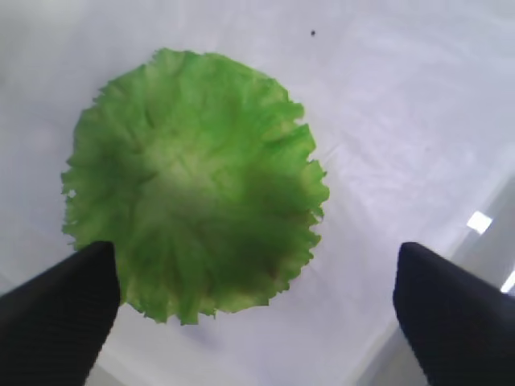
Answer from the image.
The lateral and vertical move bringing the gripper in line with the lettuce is one inch to the left and zero inches up.
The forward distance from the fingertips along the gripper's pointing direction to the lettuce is two inches.
